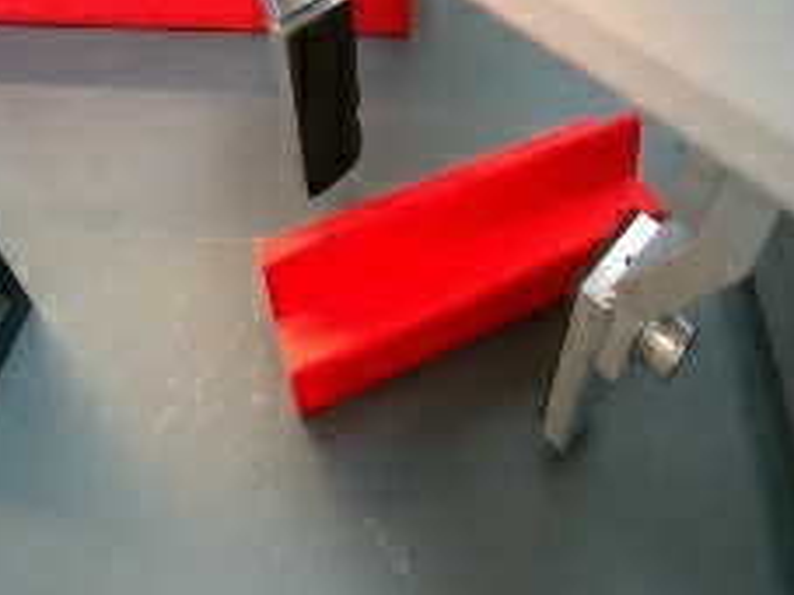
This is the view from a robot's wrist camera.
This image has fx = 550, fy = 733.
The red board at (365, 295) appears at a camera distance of 13 cm.
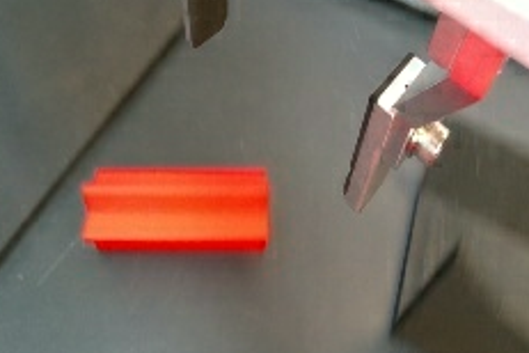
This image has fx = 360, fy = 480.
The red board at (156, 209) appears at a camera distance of 20 cm.
